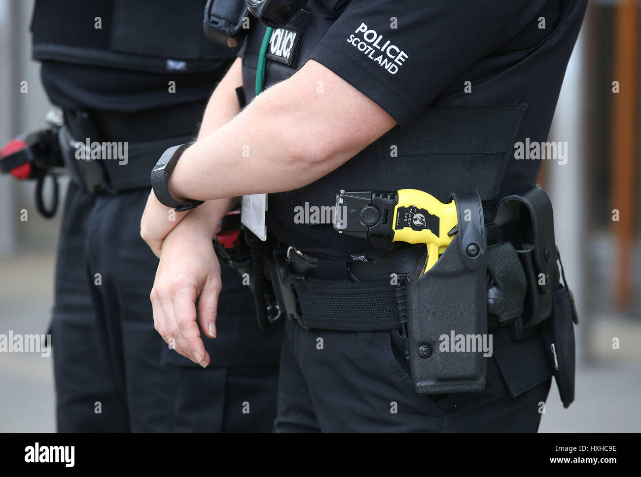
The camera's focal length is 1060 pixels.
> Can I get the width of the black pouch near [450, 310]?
Approx. 0.09 m.
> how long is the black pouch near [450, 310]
Approx. 0.22 m.
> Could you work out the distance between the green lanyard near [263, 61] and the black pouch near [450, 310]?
Approx. 0.37 m.
